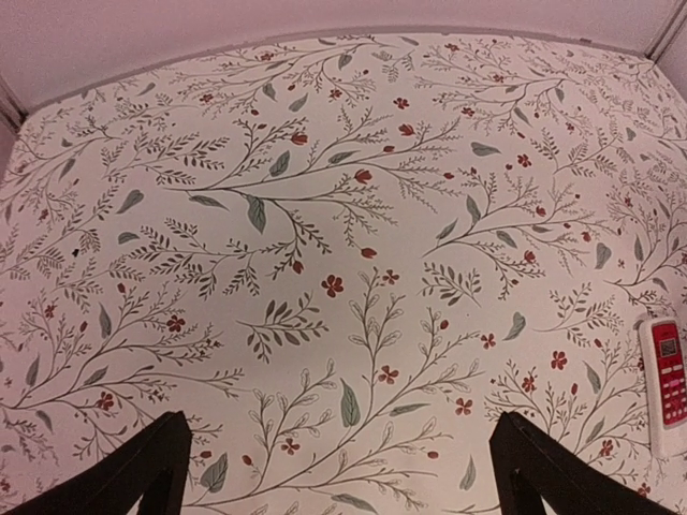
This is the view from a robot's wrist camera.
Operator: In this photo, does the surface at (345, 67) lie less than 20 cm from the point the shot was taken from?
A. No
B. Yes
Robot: A.
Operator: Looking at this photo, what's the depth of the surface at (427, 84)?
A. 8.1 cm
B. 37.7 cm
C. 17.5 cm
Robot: B.
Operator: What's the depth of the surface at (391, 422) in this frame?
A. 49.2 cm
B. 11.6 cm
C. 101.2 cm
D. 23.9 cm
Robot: D.
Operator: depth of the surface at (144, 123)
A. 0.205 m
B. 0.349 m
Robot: B.
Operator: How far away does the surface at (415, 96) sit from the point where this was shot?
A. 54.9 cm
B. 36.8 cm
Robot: B.
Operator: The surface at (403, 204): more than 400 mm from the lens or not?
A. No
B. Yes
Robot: A.
